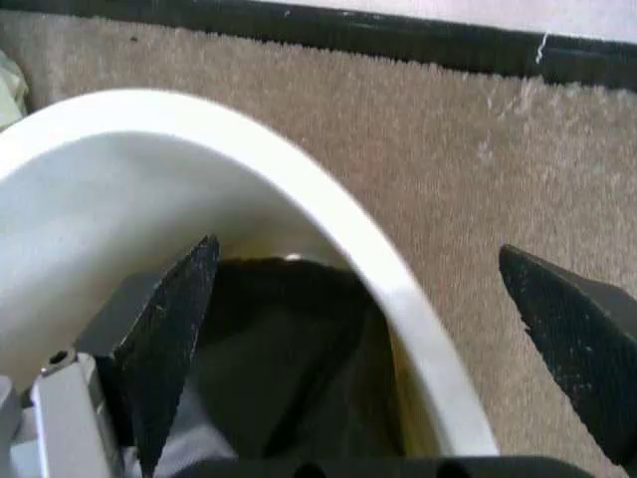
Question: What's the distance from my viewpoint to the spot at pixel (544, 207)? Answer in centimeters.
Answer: 32.7 centimeters.

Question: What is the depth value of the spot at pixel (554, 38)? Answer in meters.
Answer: 0.281 meters.

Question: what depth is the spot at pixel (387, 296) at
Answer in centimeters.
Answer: 9.0 centimeters.

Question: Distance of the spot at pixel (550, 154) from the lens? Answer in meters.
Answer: 0.326 meters.

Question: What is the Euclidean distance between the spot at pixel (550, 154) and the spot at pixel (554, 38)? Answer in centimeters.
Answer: 8.6 centimeters.

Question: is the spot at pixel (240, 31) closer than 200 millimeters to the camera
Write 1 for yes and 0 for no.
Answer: 0

